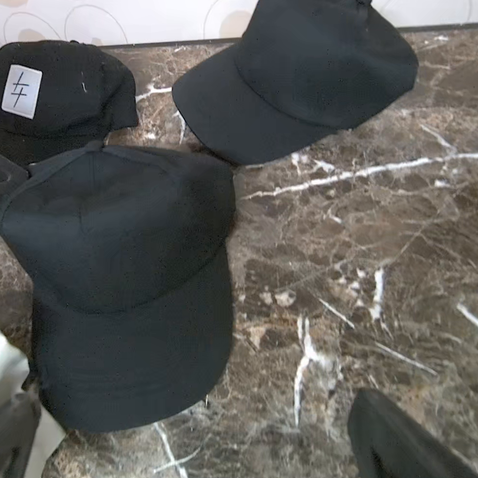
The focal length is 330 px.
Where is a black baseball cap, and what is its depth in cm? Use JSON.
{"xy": [320, 65], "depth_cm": 29.3}
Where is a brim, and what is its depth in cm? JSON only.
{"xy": [248, 132], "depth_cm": 33.5}
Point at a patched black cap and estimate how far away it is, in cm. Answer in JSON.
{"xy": [62, 90], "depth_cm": 35.6}
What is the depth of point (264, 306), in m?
0.268
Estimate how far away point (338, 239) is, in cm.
28.3
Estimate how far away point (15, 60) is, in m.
0.371
